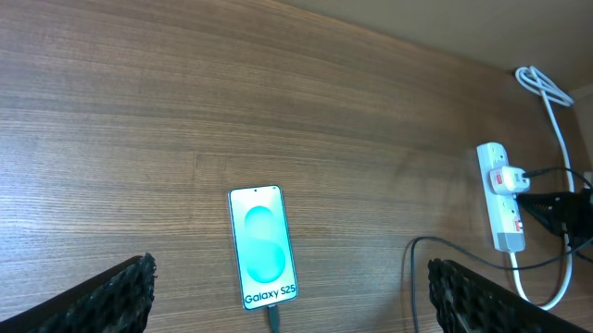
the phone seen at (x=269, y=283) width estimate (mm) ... 69
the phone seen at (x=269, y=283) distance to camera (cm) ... 36.4
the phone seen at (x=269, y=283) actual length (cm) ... 14.3
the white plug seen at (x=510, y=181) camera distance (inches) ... 20.6
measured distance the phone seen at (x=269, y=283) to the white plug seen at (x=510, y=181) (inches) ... 17.9
